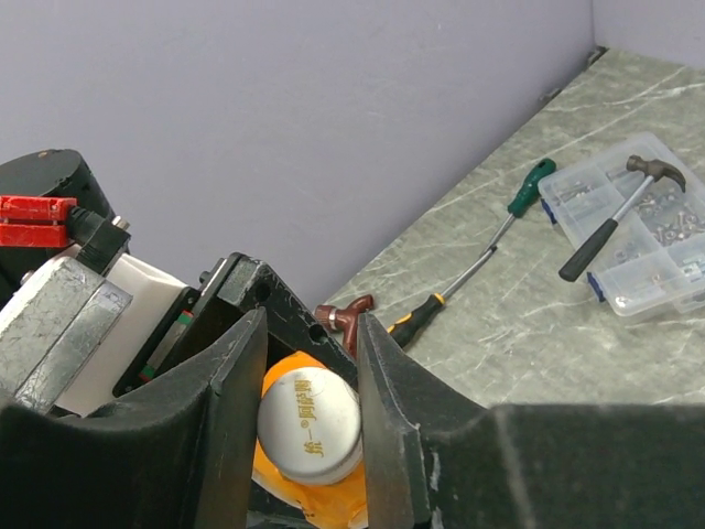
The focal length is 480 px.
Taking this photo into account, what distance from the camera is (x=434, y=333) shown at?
601 millimetres

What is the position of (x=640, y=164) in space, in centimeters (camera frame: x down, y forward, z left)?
(-10.8, 52.8, -31.1)

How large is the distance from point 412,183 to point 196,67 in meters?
0.342

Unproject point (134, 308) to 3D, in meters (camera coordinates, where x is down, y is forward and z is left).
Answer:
(0.016, 0.169, 0.079)

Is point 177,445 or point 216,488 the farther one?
point 216,488

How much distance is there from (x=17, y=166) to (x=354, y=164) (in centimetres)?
47.0

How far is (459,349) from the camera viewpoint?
1.878 feet

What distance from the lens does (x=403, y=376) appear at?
0.304ft

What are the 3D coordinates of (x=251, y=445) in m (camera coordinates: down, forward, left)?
(0.046, 0.121, 0.026)

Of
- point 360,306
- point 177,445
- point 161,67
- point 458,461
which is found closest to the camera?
point 458,461

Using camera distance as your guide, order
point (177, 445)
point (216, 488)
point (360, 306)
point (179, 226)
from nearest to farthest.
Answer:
point (177, 445), point (216, 488), point (179, 226), point (360, 306)

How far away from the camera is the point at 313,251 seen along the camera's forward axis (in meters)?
0.683

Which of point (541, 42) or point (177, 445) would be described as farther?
point (541, 42)

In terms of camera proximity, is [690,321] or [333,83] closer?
[690,321]

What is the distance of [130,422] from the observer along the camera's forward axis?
0.210ft

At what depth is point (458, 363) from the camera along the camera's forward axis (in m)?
0.565

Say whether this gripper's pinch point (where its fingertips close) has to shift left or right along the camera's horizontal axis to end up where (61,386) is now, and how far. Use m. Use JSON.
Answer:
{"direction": "left", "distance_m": 0.066}

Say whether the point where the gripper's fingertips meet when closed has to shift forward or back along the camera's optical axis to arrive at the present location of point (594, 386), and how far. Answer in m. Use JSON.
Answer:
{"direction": "forward", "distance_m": 0.335}

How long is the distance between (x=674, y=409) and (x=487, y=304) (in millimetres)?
573

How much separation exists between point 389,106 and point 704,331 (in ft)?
1.395

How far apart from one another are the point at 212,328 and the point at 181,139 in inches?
15.69

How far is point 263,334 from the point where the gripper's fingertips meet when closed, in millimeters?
17

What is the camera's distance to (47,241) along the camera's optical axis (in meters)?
0.138

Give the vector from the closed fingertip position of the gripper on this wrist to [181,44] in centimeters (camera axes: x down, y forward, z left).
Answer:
(-24.1, 32.5, 16.1)

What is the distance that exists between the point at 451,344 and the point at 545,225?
0.632 feet

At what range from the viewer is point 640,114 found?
2.084 feet

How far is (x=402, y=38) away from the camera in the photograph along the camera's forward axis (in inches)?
23.13
